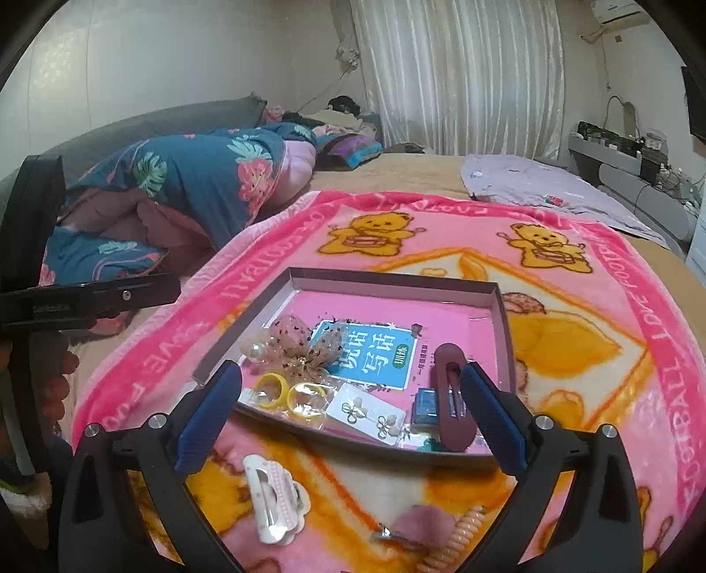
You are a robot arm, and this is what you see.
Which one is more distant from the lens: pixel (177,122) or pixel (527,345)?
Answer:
Pixel (177,122)
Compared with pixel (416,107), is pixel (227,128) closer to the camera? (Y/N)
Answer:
Y
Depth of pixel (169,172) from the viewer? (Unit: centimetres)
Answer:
41.5 cm
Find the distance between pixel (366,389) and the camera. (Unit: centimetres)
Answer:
25.4 cm
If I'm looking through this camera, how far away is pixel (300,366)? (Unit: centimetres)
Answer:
26.1 cm
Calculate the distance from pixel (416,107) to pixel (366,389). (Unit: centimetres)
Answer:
273.1 cm
